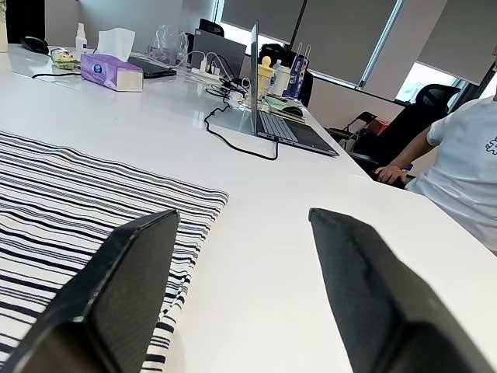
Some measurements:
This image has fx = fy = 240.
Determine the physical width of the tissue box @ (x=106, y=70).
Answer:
Something like 0.073 meters.
